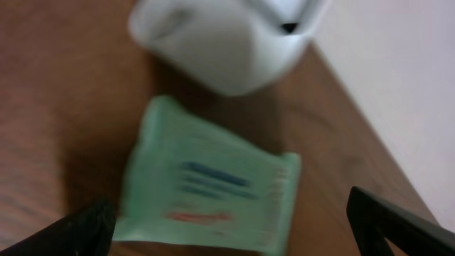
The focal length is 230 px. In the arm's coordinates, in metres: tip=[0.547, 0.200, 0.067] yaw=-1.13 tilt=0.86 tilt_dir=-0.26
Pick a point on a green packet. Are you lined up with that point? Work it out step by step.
Green packet: at (209, 188)
Where the gripper would land if lowered vertically: (168, 197)
Gap right in the image ≈ 0.030 m
Gap up in the image ≈ 0.005 m
Image right, in the arm's axes = (cos(yaw), sin(yaw)) = (cos(-1.13), sin(-1.13)) = (0.427, -0.904)
Image up, in the arm's axes = (-sin(yaw), cos(yaw)) = (0.904, 0.427)
Move = gap right * image right + gap up * image up = 0.030 * (0.427, -0.904) + 0.005 * (0.904, 0.427) = (0.017, -0.025) m
Goal = tip + move = (0.547, 0.200) + (0.017, -0.025) = (0.564, 0.175) m
Distance to move = sqrt(0.017^2 + (-0.025)^2) = 0.030 m
Lined up (within 0.02 m)? 0.030 >= 0.02, so no
